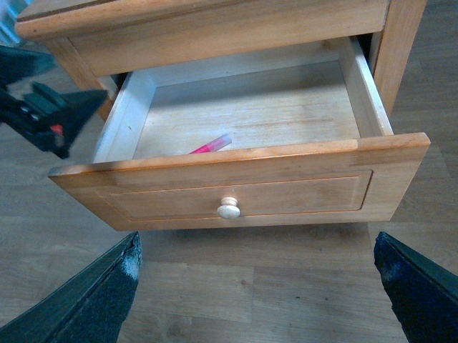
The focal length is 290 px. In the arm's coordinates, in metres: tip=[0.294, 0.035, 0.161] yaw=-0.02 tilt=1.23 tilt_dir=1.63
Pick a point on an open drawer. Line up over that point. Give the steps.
Open drawer: at (300, 189)
Going straight down, the gripper lands: below the image
Error right in the image ≈ 0.030 m
Error up in the image ≈ 0.128 m
Image right, in the arm's axes = (cos(yaw), sin(yaw)) = (cos(-0.02), sin(-0.02)) = (1.000, -0.020)
Image up, in the arm's axes = (-sin(yaw), cos(yaw)) = (0.020, 1.000)
Move = error right * image right + error up * image up = 0.030 * (1.000, -0.020) + 0.128 * (0.020, 1.000) = (0.033, 0.127) m
Target = tip + move = (0.294, 0.035) + (0.033, 0.127) = (0.327, 0.162) m
Length of the move = sqrt(0.033^2 + 0.127^2) = 0.131 m
Lined up before the move (within 0.02 m)? 0.131 >= 0.02, so no
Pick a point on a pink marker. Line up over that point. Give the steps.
Pink marker: at (211, 146)
Going straight down, the gripper lands: below the image
Error right in the image ≈ -0.075 m
Error up in the image ≈ 0.237 m
Image right, in the arm's axes = (cos(yaw), sin(yaw)) = (cos(-0.02), sin(-0.02)) = (1.000, -0.020)
Image up, in the arm's axes = (-sin(yaw), cos(yaw)) = (0.020, 1.000)
Move = error right * image right + error up * image up = -0.075 * (1.000, -0.020) + 0.237 * (0.020, 1.000) = (-0.070, 0.238) m
Target = tip + move = (0.294, 0.035) + (-0.070, 0.238) = (0.224, 0.273) m
Length of the move = sqrt((-0.070)^2 + 0.238^2) = 0.248 m
Lined up before the move (within 0.02 m)? 0.248 >= 0.02, so no
